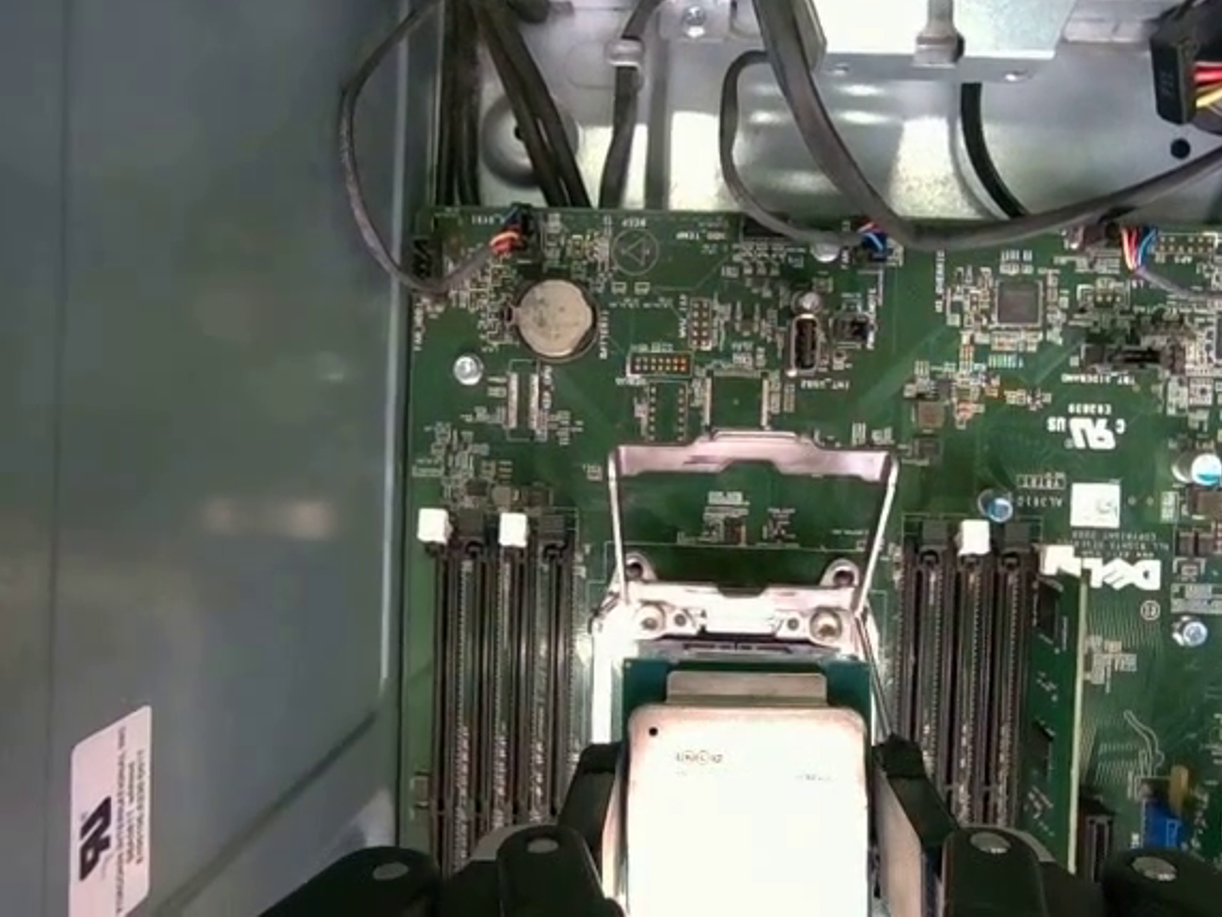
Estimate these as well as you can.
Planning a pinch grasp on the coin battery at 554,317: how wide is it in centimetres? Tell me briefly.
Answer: About 2.1 cm across.
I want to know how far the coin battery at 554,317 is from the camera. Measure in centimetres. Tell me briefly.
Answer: 22.1 cm from the camera.
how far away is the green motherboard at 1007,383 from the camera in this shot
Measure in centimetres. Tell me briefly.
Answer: 22.4 cm.
